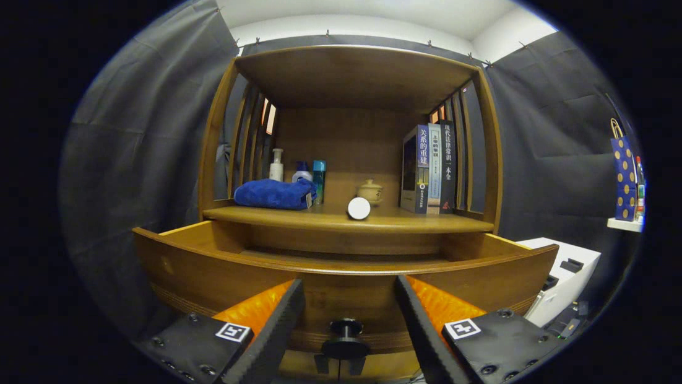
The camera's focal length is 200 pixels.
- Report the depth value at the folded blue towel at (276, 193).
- 17.9in.
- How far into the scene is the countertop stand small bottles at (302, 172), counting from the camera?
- 25.7in.
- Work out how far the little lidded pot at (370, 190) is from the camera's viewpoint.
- 25.0in.
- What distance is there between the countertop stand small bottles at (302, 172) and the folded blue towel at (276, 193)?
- 8.4in.
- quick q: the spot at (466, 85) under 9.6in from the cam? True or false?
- False.
